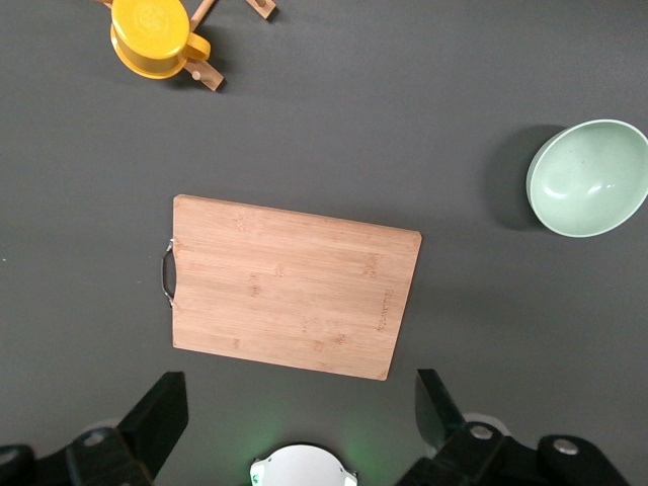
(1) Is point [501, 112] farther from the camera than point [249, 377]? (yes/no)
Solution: No.
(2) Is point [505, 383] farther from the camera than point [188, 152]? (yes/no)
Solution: Yes.
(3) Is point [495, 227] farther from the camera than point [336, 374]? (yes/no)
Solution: No.
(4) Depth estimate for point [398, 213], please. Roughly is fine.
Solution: ~0.52 meters.
